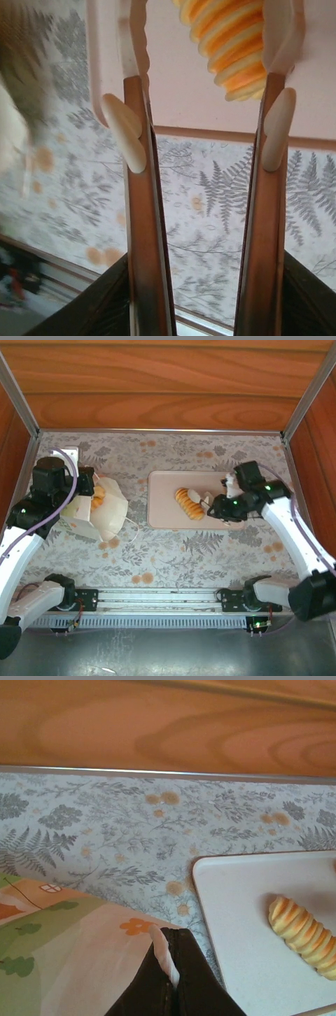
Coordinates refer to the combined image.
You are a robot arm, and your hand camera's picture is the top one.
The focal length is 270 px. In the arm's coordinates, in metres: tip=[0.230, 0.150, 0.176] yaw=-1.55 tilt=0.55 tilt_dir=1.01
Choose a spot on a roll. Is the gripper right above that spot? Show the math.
Roll: at (230, 35)
Going straight down, the gripper lands at: (204, 261)
Error right in the picture ≈ -0.036 m, after correcting for the viewing angle (in raw pixels, the point is right of the landing spot)
Error up in the picture ≈ 0.109 m
Picture right, in the arm's axes = (cos(yaw), sin(yaw)) = (cos(-1.55), sin(-1.55)) = (0.021, -1.000)
Picture up, in the arm's axes = (-sin(yaw), cos(yaw)) = (1.000, 0.021)
Move = error right · picture right + error up · picture up = -0.036 · (0.021, -1.000) + 0.109 · (1.000, 0.021) = (0.108, 0.038) m
Target = tip + move = (0.230, 0.150) + (0.108, 0.038) = (0.338, 0.188) m
Length of the move = √(0.108² + 0.038²) = 0.114 m
Lined up (within 0.02 m)? 0.114 ≥ 0.02, so no
